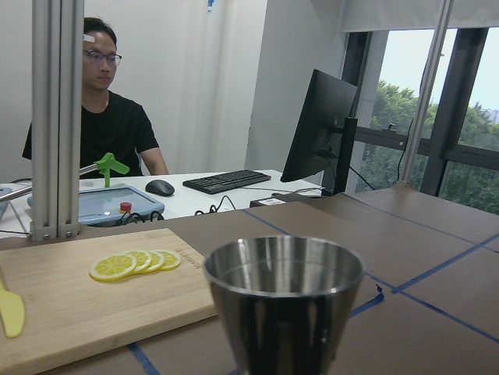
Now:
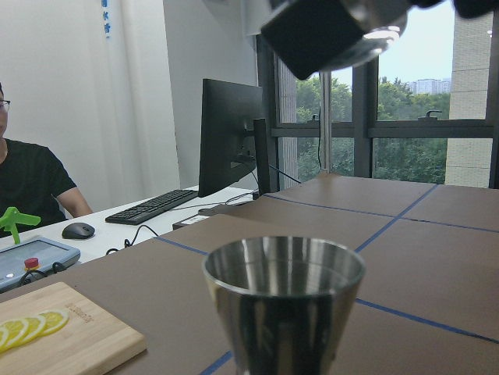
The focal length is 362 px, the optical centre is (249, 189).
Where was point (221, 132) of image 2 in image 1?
[315, 124]
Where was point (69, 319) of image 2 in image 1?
[181, 262]
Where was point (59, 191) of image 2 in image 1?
[144, 147]
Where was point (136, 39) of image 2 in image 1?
[234, 17]
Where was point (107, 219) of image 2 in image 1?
[184, 183]
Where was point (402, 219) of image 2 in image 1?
[485, 248]
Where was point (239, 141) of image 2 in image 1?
[327, 135]
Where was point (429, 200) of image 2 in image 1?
out of view
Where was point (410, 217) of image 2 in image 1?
[493, 248]
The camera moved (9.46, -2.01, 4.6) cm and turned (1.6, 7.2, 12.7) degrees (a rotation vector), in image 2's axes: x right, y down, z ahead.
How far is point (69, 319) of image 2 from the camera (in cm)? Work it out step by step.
In image 1: (181, 262)
Lens distortion: small
Corrected for the turn = (181, 262) rotated by (-1.6, -7.2, -12.7) degrees = (152, 294)
Parallax in x = 152 − 69 = 83 px
Pixels from centre = 152 − 249 = -97 px
Depth = (focal length × move right − pixels from centre × move ahead) ÷ parallax = (362 × 9.46 − (-97) × 4.6) ÷ 83 = (3424.52 − (-446.2)) ÷ 83 = 3870.72 ÷ 83 = 46.6 cm
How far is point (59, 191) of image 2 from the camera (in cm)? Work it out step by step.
In image 1: (144, 147)
Lens distortion: small
Corrected for the turn = (144, 147) rotated by (-1.6, -7.2, -12.7) degrees = (87, 186)
Parallax in x = 87 − 59 = 28 px
Pixels from centre = 87 − 249 = -162 px
Depth = (focal length × move right − pixels from centre × move ahead) ÷ parallax = (362 × 9.46 − (-162) × 4.6) ÷ 28 = (3424.52 − (-745.2)) ÷ 28 = 4169.72 ÷ 28 = 148.9 cm
